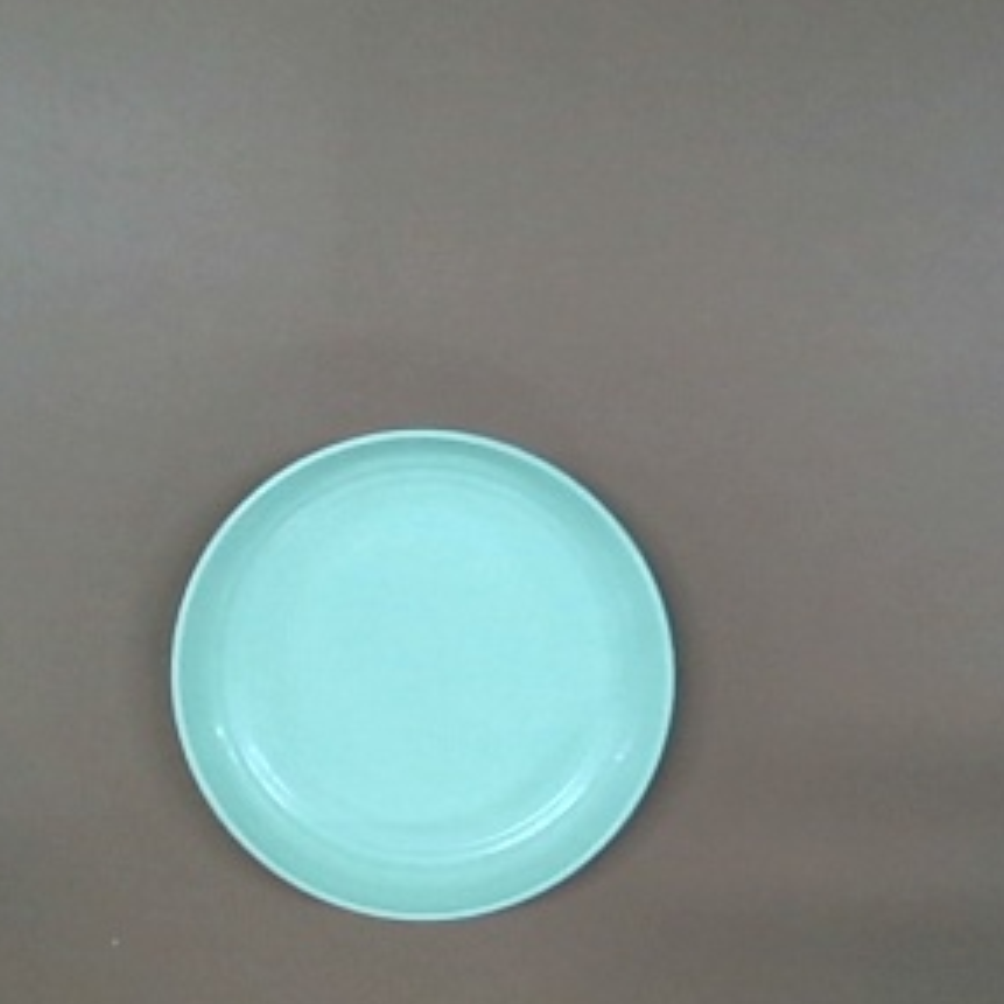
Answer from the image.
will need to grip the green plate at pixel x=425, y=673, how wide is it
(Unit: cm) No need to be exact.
20 cm

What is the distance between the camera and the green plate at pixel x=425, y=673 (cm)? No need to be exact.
56 cm

